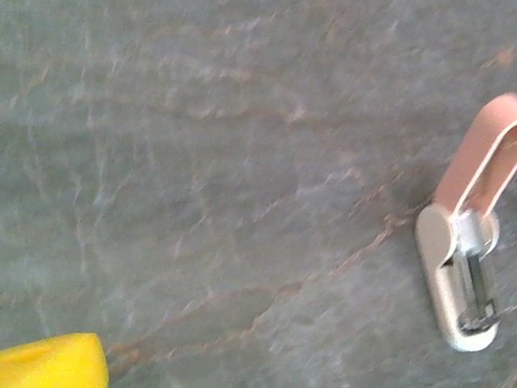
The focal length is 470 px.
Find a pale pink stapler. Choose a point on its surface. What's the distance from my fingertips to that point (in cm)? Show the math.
Where the fingertips would meet: pixel (334, 356), depth ≈ 9.4 cm
Pale pink stapler: pixel (457, 228), depth ≈ 20.9 cm
Forward = object depth - fingertip depth = 20.9 - 9.4 = 11.5 cm
Right of the fingertips ≈ 5.6 cm
Down from the fingertips ≈ -1.4 cm
Distance = √(forward² + right² + down²) = √(11.5² + 5.6² + (-1.4)²) = 12.9 cm
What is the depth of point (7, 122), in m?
0.172
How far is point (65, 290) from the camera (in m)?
0.160
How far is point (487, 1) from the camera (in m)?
0.316
